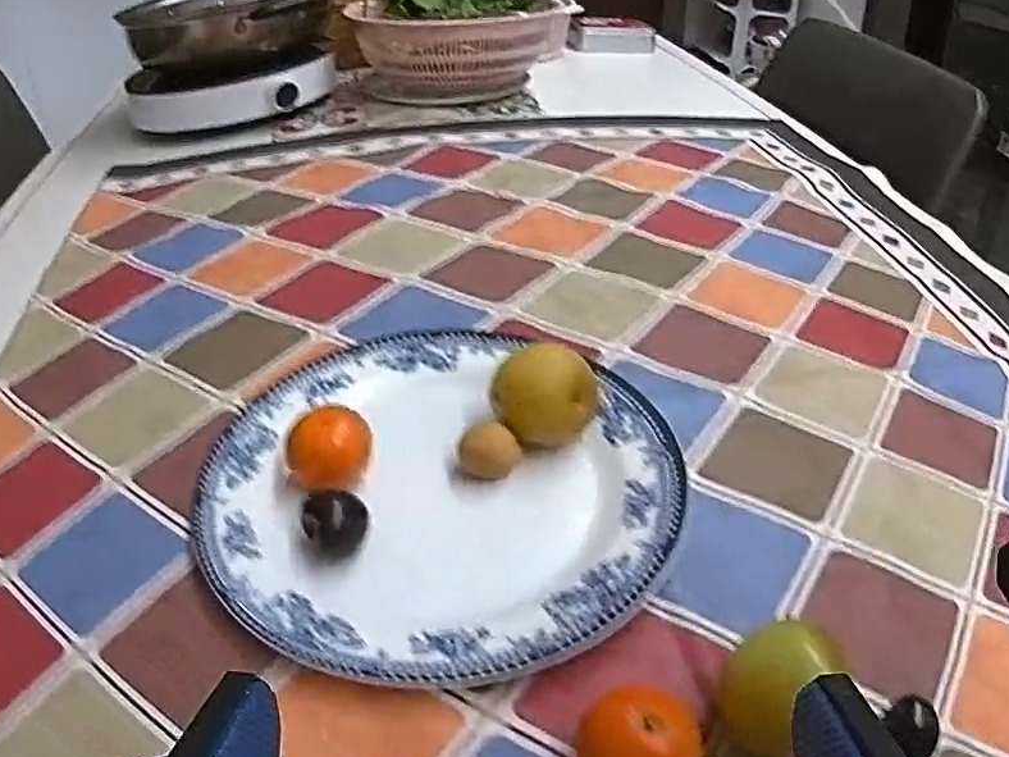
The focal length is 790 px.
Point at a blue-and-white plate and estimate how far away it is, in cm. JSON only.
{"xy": [469, 579], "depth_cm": 31.6}
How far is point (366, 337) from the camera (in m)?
0.448
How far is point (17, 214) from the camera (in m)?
0.620
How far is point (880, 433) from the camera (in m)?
0.397
